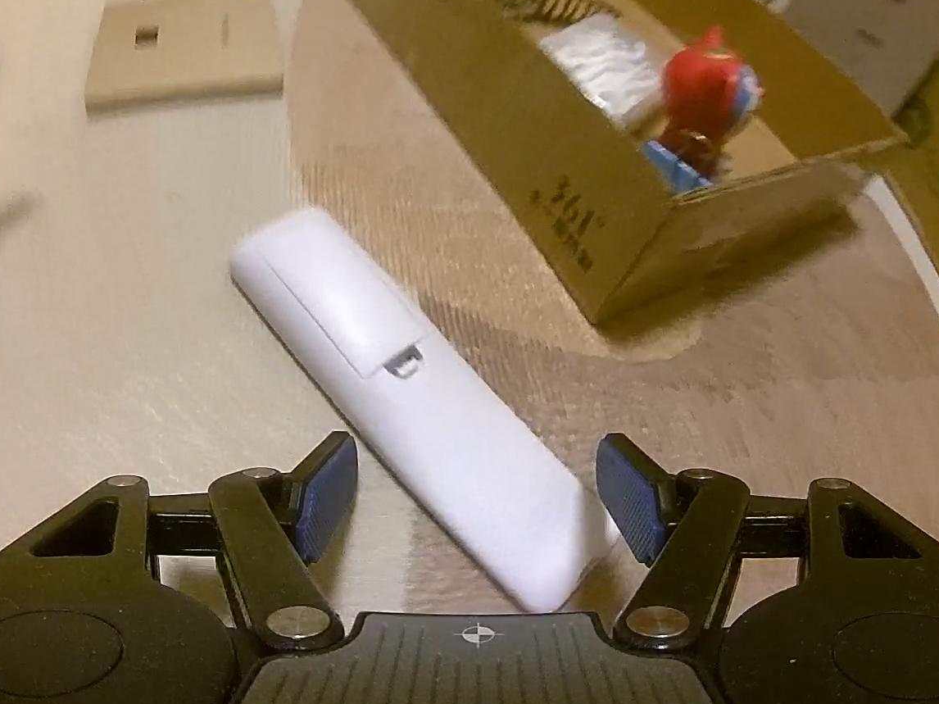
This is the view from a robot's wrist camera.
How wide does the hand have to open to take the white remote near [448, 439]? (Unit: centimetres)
3.6 centimetres, roughly.
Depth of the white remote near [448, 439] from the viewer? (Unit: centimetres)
Maybe 16.0 centimetres.
